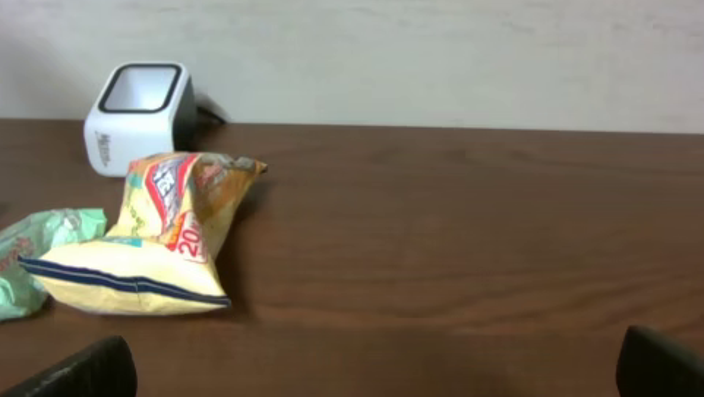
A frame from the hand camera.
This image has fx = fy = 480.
Prompt: For my depth test, please say which of the point at (653, 41) and the point at (264, 393) is the farther object.
Response: the point at (653, 41)

Prompt: i need the depth for the point at (31, 208)
Response: approximately 44.8 cm

Prompt: Is the point at (8, 31) in front of the point at (28, 195), as seen from the camera? Write 1 for yes and 0 for no.
Response: 0

